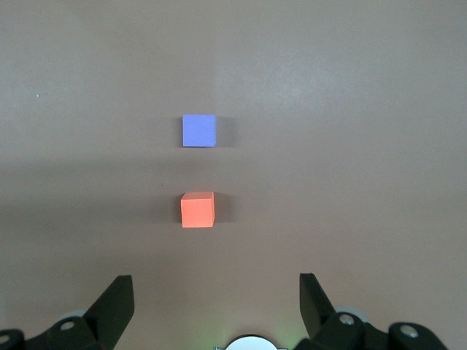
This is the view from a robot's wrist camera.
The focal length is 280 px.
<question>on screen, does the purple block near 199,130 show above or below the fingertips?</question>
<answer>above</answer>
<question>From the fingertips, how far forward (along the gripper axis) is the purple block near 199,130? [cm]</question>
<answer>38.6 centimeters</answer>
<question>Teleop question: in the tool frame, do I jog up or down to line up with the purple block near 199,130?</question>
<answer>up</answer>
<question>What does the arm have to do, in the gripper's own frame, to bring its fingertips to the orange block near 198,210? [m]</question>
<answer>left by 0.060 meters; down by 0.056 meters; forward by 0.403 meters</answer>
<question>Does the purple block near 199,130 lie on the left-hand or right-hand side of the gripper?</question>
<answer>left</answer>
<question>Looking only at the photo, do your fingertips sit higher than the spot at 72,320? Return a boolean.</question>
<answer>true</answer>
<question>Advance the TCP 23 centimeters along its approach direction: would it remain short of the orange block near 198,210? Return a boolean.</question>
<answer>true</answer>
